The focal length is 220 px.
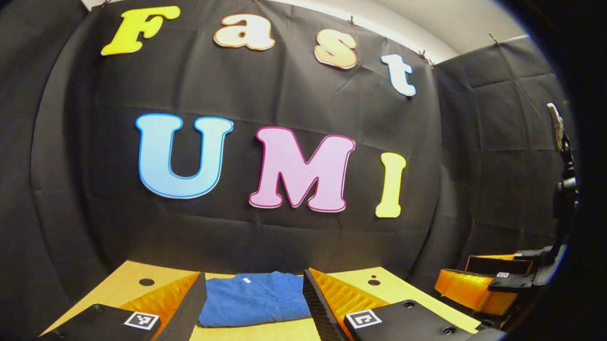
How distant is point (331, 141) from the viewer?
0.791 meters

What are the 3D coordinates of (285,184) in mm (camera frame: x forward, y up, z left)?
(757, -57, 62)

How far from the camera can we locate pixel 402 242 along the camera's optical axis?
98.2 cm

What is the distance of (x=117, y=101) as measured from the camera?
0.536 metres

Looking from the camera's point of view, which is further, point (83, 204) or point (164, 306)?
point (83, 204)

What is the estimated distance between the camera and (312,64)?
751 millimetres

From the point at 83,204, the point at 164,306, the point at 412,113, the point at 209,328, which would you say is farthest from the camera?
the point at 412,113

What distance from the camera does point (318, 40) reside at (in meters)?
0.760

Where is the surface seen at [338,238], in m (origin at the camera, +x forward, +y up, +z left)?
(0.855, -0.309, -0.155)

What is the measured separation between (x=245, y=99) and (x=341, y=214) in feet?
1.965

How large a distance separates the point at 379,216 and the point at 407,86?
0.684 metres

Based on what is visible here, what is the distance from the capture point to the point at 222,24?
2.054 ft

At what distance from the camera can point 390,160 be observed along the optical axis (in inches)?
34.97

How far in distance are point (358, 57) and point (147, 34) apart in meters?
0.866

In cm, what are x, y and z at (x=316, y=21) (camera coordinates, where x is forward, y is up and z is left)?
(75.2, 72.9, -10.6)

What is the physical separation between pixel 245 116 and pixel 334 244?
2.149 ft

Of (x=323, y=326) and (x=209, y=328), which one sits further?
(x=209, y=328)

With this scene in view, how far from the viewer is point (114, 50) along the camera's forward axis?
1.612 feet

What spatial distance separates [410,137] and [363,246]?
22.94 inches

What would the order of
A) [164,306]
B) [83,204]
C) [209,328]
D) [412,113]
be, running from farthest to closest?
[412,113] → [83,204] → [209,328] → [164,306]

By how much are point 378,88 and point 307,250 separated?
80.4 cm

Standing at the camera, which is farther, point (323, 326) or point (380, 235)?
point (380, 235)

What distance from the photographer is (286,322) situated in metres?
0.470
